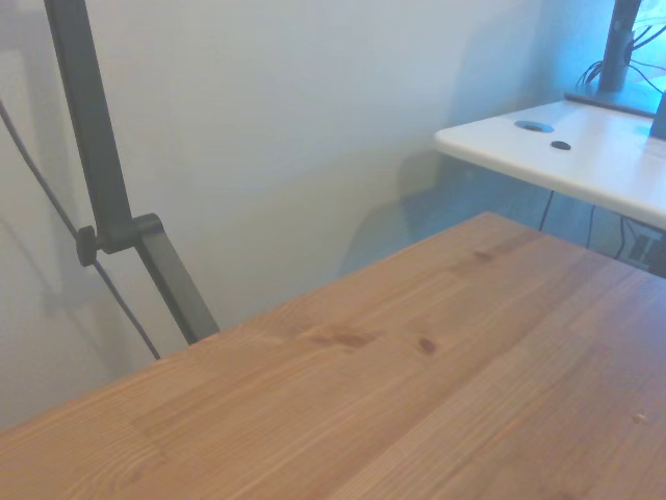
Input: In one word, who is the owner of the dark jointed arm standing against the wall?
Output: Unknown
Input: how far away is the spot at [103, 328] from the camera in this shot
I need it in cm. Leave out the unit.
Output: 77.2
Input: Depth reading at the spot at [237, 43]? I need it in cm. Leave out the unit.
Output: 75.4
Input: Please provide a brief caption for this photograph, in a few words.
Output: Two work surfaces beside a wall
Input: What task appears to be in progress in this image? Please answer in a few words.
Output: No task is evident
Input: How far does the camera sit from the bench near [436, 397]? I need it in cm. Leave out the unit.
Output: 45.7
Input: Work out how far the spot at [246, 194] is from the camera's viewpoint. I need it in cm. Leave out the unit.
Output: 86.7
